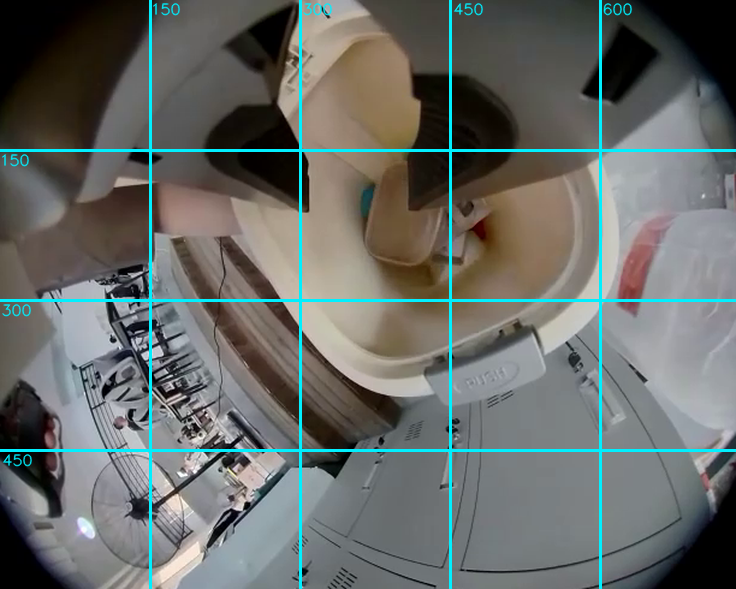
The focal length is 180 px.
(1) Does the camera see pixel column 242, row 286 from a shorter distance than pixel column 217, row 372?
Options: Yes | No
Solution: Yes
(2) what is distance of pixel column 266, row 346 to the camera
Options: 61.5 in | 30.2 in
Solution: 30.2 in
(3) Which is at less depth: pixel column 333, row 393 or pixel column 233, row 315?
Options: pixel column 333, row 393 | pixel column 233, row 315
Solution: pixel column 333, row 393
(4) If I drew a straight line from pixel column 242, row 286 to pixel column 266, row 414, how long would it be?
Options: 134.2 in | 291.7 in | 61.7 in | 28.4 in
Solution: 28.4 in
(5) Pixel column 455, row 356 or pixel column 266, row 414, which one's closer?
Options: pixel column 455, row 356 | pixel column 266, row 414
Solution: pixel column 455, row 356
